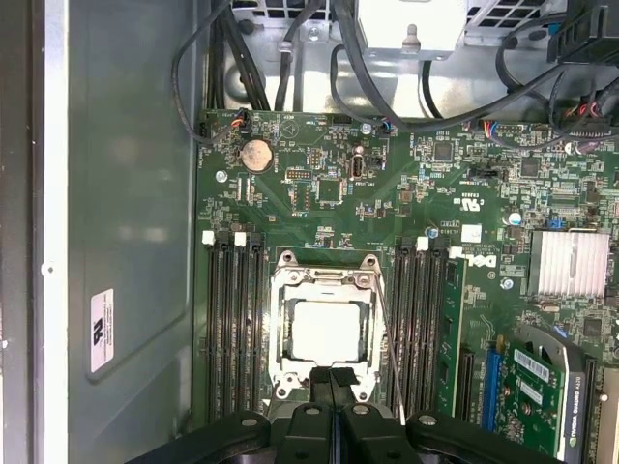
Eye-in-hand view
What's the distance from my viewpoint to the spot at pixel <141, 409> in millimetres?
197 mm.
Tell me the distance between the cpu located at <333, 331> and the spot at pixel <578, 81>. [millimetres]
237 mm.
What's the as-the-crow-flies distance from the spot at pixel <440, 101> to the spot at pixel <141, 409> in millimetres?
265 mm.
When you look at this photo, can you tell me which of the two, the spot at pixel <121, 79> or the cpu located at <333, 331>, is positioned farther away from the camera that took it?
The cpu located at <333, 331>.
